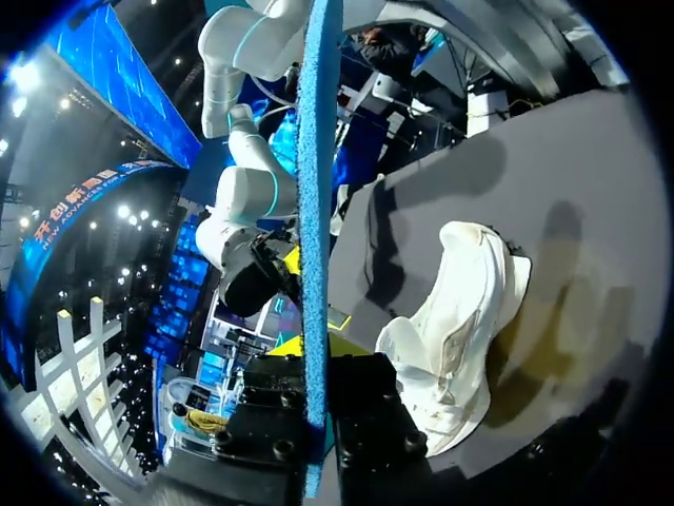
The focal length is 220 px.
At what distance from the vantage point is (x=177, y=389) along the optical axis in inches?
144.59

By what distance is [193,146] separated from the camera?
426.1 centimetres

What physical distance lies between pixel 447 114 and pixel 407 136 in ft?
4.596

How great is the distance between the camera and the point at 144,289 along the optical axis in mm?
4945

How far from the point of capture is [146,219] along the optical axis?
4.281m

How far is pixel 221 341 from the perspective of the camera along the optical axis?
5536mm

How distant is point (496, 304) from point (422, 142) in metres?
2.275

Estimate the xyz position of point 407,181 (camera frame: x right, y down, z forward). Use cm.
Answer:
(21.0, -19.1, 55.8)

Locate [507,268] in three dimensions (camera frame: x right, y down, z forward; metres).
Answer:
(0.202, 0.018, 0.194)

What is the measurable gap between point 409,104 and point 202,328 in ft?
22.553

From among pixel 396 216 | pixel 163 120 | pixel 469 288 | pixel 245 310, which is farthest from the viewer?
pixel 163 120

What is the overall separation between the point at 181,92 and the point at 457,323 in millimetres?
6294

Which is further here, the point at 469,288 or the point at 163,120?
the point at 163,120

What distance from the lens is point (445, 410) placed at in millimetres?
155

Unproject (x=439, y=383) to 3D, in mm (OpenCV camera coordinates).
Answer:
(101, 120, 160)

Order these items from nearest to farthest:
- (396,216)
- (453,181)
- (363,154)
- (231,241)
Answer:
(231,241)
(453,181)
(396,216)
(363,154)

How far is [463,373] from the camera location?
156mm

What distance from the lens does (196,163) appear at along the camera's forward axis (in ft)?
6.172

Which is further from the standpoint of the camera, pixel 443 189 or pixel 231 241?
pixel 443 189

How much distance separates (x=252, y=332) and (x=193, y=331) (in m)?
1.949

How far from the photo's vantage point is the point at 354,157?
232.7 cm

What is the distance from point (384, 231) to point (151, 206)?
19.707 feet
